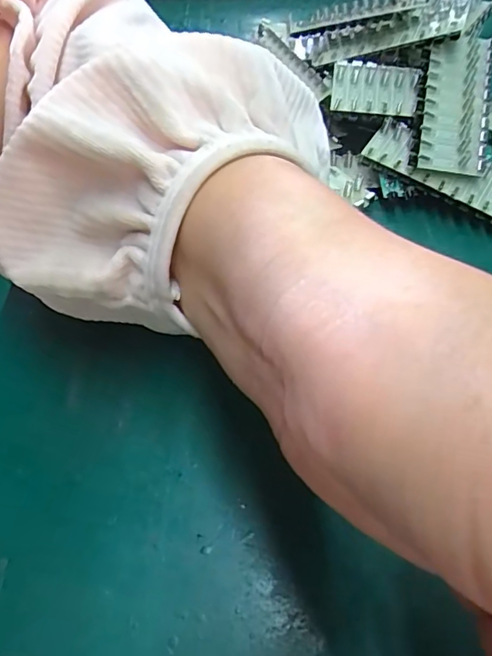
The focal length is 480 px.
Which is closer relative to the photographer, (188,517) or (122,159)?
(122,159)

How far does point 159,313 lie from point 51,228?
0.05 meters

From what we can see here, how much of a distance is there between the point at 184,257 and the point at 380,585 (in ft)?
0.39

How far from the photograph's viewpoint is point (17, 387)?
196 millimetres

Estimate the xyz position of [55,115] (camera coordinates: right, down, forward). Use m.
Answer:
(-0.059, -0.066, 0.152)

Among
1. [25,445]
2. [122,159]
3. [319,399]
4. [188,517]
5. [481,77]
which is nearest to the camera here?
[319,399]

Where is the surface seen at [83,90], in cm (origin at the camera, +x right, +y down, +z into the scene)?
(-5.2, -7.6, 15.8)

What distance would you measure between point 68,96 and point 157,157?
43mm

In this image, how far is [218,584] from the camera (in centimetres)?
15.4

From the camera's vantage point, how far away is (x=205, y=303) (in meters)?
0.14

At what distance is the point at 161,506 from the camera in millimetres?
169

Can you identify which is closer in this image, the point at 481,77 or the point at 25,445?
the point at 25,445

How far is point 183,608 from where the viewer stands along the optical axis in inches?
5.89

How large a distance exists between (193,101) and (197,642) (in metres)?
0.16

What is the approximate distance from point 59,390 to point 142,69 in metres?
0.12

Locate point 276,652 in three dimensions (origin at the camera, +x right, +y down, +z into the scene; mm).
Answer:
(9, 96, 142)

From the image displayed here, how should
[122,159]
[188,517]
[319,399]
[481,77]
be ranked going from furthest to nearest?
1. [481,77]
2. [188,517]
3. [122,159]
4. [319,399]

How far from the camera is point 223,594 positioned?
15.2 centimetres

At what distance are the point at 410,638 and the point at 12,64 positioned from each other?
0.24m

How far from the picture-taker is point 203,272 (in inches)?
5.25

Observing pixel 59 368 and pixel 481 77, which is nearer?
pixel 59 368

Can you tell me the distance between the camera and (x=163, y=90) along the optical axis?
14.3 cm

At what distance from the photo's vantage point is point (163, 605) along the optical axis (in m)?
0.15
